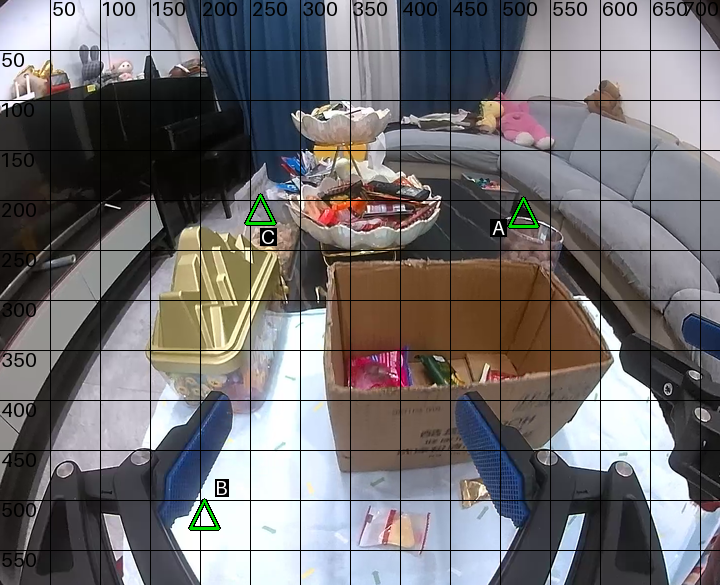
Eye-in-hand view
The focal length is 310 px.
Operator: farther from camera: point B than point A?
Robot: no
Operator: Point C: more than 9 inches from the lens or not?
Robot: yes
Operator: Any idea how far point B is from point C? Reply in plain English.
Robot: ~19.7 inches
